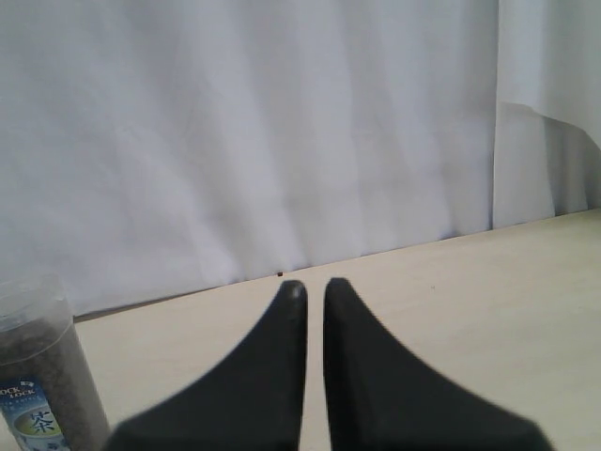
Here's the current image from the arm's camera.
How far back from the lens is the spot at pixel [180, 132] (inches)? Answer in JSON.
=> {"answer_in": 24.8}
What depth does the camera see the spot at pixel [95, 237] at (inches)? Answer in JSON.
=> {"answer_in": 26.3}
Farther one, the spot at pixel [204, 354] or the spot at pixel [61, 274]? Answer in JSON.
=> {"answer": "spot at pixel [61, 274]"}
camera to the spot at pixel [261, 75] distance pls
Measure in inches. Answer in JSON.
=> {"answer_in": 24.3}
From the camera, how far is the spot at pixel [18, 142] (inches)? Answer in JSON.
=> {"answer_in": 24.0}
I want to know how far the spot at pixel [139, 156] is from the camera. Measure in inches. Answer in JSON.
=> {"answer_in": 25.0}
